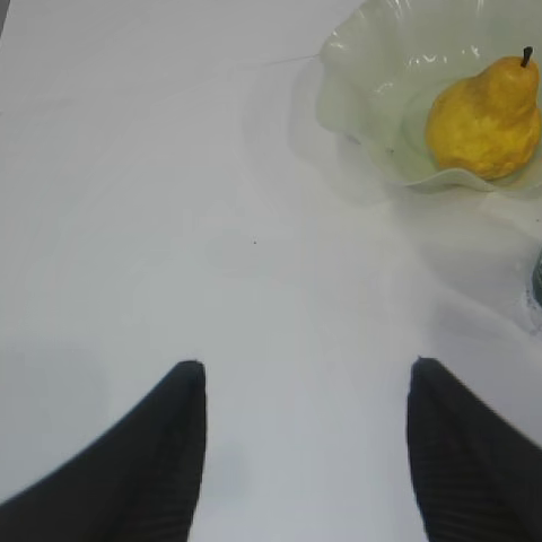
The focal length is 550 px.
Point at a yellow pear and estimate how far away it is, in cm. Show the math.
Position in the image: (483, 127)
Opposite edges: (470, 77), (518, 168)
Size in the image = √((518 - 470)² + (168 - 77)²) = 103 px
Real size ≈ 6.7 cm
Distance = focal length · real size / size in the image = 550 · 6.7 / 103 = 35.8 cm
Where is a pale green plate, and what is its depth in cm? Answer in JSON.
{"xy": [399, 51], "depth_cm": 45.3}
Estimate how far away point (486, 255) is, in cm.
36.4
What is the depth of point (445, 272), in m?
0.362
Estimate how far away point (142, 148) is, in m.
0.464
